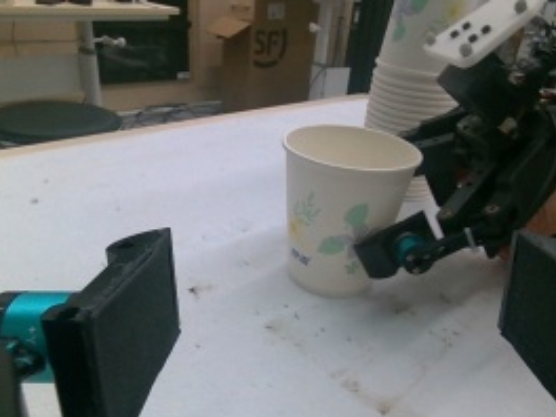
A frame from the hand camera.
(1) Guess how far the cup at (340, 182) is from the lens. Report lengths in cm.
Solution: 21.6 centimeters
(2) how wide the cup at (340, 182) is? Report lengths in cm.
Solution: 5.7 centimeters
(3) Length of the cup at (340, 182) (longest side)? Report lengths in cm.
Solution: 9.9 centimeters
